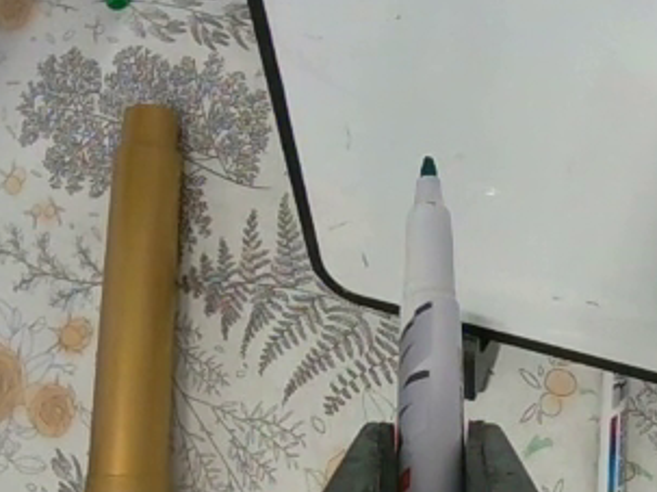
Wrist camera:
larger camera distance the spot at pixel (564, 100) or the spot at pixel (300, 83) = The spot at pixel (300, 83)
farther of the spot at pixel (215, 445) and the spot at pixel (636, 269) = The spot at pixel (215, 445)
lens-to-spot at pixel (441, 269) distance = 15.6 centimetres
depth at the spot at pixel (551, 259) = 32.3 centimetres
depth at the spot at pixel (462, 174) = 32.0 centimetres
